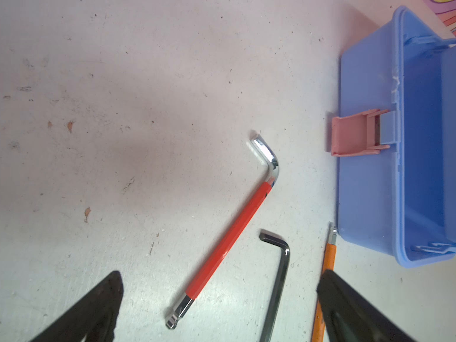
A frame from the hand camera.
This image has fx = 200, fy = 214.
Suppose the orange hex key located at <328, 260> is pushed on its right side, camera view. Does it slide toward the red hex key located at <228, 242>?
Yes.
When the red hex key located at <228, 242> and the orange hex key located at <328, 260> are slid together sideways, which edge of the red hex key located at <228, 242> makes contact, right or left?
Right.
